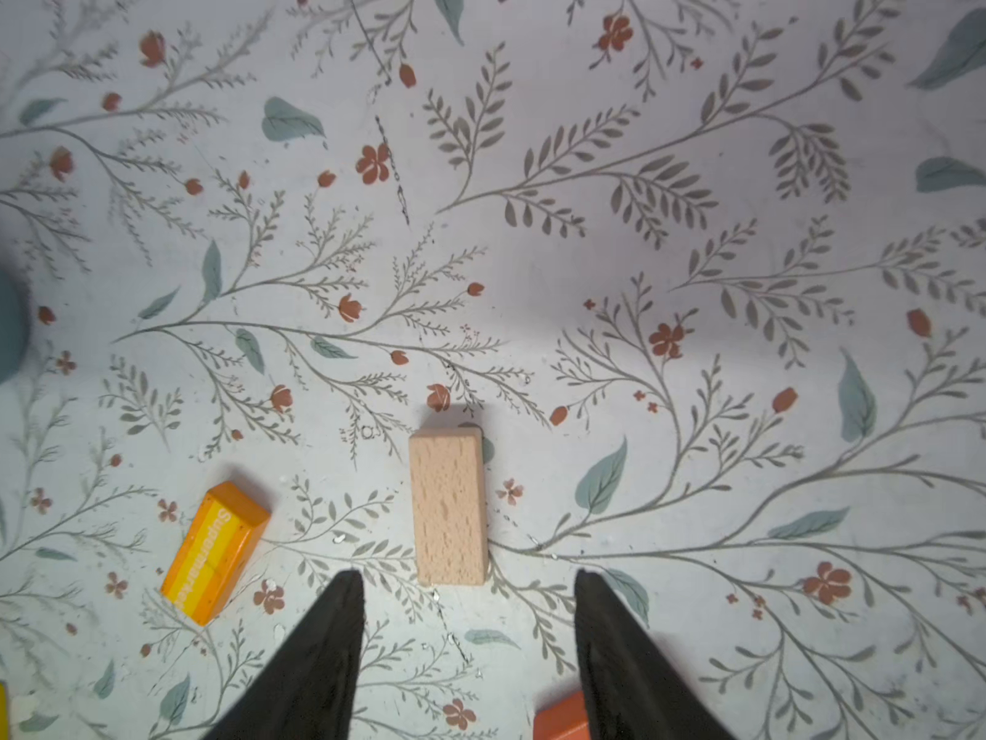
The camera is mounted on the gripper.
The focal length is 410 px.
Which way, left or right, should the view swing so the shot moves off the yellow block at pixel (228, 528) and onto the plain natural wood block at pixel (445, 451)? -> Right
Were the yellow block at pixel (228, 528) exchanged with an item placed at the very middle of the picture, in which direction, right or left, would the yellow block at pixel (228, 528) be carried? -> Right
